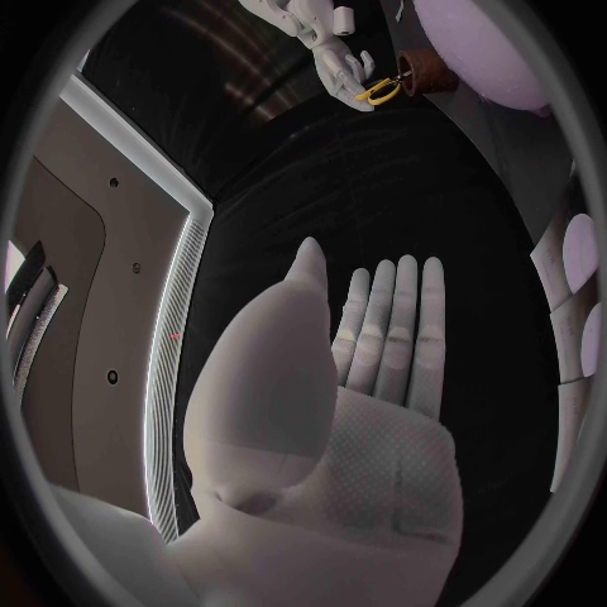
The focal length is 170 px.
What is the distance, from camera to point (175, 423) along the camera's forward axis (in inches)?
39.62

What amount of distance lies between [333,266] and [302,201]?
0.373 metres

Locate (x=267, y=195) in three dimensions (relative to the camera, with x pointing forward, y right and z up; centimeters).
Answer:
(101.5, -24.8, 56.5)

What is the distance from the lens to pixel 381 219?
570mm

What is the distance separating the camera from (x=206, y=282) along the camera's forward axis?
1169 millimetres

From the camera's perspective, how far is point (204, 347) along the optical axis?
97.5 centimetres

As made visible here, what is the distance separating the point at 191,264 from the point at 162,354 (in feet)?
2.135

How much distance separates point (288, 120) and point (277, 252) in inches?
32.71

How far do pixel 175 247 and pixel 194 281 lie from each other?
288 millimetres

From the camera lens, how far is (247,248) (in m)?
0.967

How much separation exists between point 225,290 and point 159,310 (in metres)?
0.644

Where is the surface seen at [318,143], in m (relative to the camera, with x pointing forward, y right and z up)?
(0.892, 0.076, 0.800)

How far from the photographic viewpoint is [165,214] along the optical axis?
105.0 cm

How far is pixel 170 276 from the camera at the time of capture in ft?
3.682

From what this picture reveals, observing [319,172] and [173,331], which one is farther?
[173,331]

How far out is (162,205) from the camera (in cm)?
102.2

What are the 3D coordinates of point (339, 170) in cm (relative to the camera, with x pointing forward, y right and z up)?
(74.1, 16.6, 52.9)

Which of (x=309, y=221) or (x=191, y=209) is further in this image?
(x=191, y=209)

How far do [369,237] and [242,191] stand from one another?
1155 millimetres

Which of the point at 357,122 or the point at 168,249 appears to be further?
the point at 168,249

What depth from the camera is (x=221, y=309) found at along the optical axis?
3.136 ft
